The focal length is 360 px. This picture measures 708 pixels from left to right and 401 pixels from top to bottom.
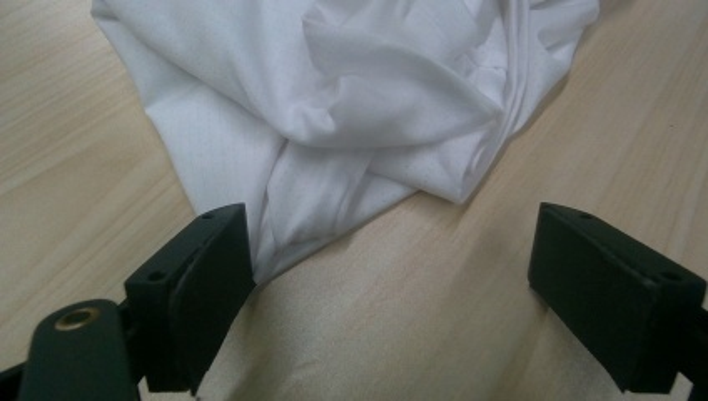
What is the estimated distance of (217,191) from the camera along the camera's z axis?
0.103 m

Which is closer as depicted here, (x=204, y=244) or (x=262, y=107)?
(x=204, y=244)

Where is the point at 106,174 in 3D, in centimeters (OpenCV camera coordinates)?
(-8.7, -0.9, 12.6)

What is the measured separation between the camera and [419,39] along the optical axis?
0.123 metres

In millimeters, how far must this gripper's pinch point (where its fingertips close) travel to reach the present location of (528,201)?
46

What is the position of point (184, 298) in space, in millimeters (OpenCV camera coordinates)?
(-30, 17, 63)

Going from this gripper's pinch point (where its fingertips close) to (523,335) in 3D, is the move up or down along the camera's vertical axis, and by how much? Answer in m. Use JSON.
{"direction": "down", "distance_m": 0.028}

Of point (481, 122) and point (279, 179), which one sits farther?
point (481, 122)

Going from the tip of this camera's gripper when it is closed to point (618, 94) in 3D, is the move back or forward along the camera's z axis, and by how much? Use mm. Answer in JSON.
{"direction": "forward", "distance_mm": 21}

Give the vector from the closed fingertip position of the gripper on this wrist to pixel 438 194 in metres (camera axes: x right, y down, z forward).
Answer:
(0.017, -0.009, 0.002)

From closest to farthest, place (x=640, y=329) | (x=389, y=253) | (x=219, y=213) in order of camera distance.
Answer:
(x=640, y=329), (x=219, y=213), (x=389, y=253)

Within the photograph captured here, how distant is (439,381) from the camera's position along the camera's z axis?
9.1 cm

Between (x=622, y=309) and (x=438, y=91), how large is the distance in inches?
3.01

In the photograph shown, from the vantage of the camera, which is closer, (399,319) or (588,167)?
(399,319)

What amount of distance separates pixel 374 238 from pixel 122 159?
95mm

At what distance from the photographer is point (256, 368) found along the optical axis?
95 mm

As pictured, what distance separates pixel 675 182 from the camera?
11.5 centimetres

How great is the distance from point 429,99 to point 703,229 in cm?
9.0

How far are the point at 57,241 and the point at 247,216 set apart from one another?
0.068m

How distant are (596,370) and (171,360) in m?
0.098

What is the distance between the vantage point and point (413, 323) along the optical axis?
0.098 metres

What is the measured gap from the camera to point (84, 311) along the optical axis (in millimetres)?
60

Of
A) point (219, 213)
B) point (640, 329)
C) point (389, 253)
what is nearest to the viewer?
point (640, 329)

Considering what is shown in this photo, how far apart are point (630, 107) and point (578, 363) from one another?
96mm

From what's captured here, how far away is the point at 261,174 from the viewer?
104 millimetres

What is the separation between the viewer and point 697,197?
112 millimetres

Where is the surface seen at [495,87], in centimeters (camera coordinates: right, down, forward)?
(5.1, -4.1, 13.2)
